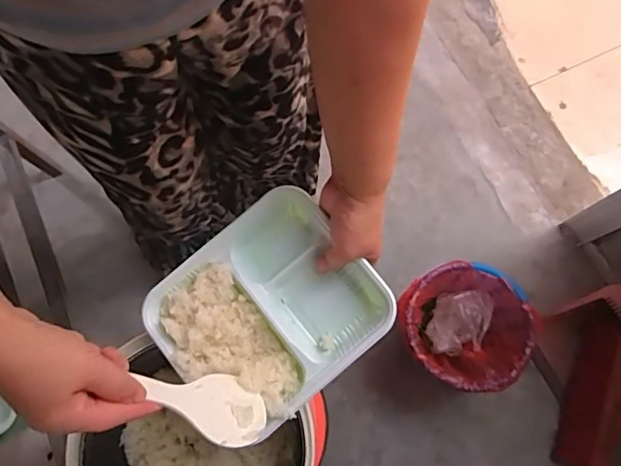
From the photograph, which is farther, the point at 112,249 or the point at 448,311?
the point at 112,249

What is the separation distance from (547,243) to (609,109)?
508mm

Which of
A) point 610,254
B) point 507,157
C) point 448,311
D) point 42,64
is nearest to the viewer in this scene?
point 42,64

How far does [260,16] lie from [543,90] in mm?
1293

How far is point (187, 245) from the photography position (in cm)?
107.8

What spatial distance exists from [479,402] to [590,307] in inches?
13.57

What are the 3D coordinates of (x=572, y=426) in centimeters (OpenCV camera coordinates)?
(59.5, 44.0, 110.9)

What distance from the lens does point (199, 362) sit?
494mm

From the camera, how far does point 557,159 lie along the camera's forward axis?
138.5 centimetres

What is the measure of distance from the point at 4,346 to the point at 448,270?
839 mm

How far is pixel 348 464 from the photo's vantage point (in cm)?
113.5

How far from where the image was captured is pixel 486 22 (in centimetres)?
152.8

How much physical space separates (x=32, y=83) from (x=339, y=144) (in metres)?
0.33

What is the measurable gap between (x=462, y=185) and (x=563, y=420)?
62.1 centimetres

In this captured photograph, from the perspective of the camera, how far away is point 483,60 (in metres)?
1.49

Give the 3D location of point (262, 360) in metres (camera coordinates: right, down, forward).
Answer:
(-0.047, 0.127, 0.484)

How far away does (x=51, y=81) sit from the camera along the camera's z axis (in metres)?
0.48

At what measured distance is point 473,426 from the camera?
114.2 cm

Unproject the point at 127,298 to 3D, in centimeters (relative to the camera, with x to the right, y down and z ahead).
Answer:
(-49.6, 17.8, 132.4)

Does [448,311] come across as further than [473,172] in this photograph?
No

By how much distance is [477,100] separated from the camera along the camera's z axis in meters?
1.43

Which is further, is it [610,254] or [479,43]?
[479,43]

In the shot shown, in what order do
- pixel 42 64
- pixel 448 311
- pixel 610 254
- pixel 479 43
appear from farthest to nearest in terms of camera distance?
1. pixel 479 43
2. pixel 610 254
3. pixel 448 311
4. pixel 42 64
